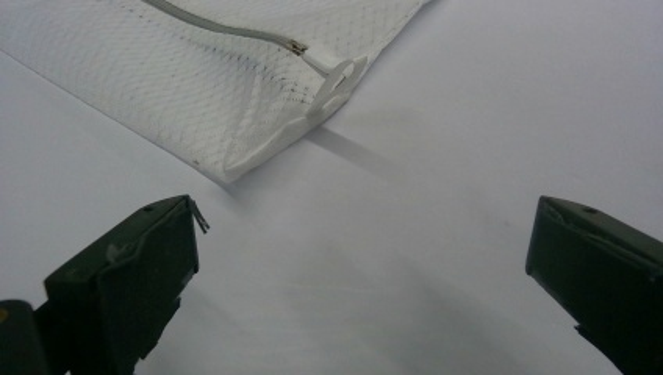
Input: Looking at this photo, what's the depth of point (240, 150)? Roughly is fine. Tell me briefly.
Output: 145mm from the camera.
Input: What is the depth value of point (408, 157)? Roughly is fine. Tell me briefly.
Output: About 161mm from the camera.
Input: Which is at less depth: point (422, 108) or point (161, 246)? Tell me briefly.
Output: Point (161, 246) is nearer the lens.
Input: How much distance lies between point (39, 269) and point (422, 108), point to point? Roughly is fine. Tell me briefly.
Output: Just about 185mm.
